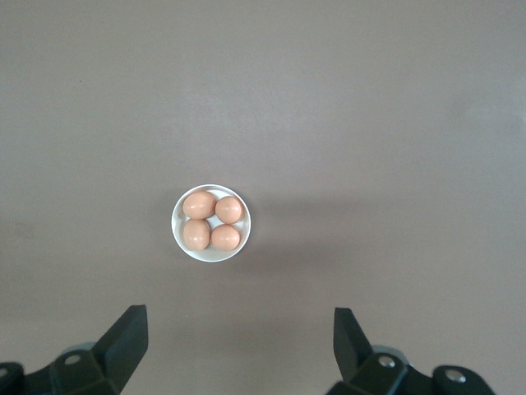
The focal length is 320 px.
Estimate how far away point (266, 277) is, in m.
0.538
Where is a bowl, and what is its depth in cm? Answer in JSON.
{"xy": [210, 254], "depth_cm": 49.4}
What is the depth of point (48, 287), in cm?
53.4
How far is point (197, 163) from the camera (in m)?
0.510
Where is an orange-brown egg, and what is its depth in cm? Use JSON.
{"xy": [196, 232], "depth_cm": 47.8}
